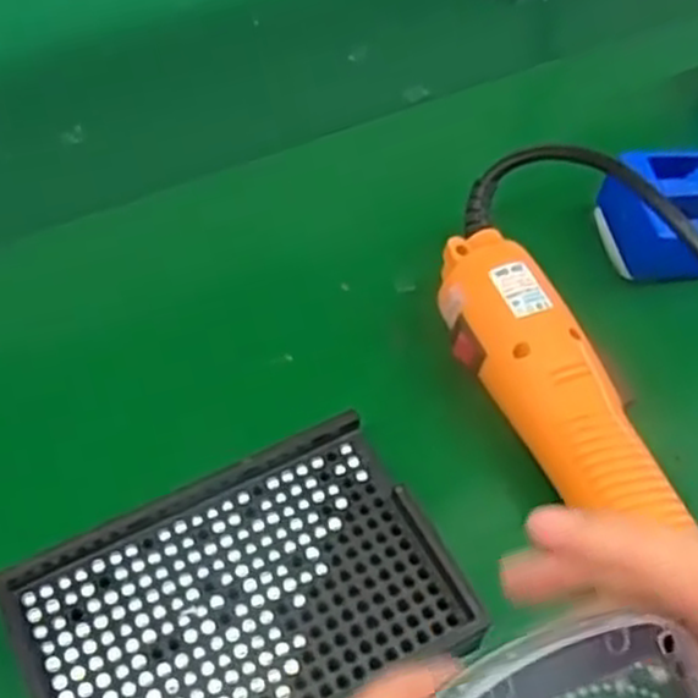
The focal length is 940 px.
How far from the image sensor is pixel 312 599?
1.028 feet

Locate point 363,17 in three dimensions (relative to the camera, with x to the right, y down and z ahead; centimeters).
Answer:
(0.8, -18.1, 51.1)

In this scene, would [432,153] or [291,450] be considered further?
[432,153]

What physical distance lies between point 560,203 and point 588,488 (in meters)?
0.168

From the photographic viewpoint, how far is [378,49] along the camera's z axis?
500mm

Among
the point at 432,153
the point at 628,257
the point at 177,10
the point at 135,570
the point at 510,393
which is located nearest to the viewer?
the point at 135,570

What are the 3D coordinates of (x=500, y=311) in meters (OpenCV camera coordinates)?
(0.057, -0.014, 0.356)

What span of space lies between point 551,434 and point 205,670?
0.470ft

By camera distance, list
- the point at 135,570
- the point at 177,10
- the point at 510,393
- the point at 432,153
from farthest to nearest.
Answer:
the point at 177,10 → the point at 432,153 → the point at 510,393 → the point at 135,570

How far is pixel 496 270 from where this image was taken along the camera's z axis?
14.28 inches

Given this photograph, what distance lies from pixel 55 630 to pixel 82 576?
1.9 cm

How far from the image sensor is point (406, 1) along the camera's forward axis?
521 millimetres

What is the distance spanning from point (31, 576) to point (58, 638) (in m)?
0.023

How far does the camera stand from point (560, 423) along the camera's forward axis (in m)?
0.338

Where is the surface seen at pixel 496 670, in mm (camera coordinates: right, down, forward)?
(30, 66, 195)

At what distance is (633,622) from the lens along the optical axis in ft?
0.675

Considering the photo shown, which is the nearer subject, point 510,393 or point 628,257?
point 510,393

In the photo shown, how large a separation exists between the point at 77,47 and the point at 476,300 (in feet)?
0.897

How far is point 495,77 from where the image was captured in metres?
0.501

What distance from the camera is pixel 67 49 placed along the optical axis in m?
0.491

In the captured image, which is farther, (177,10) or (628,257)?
(177,10)

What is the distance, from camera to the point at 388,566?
1.056ft

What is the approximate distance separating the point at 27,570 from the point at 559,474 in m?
0.185
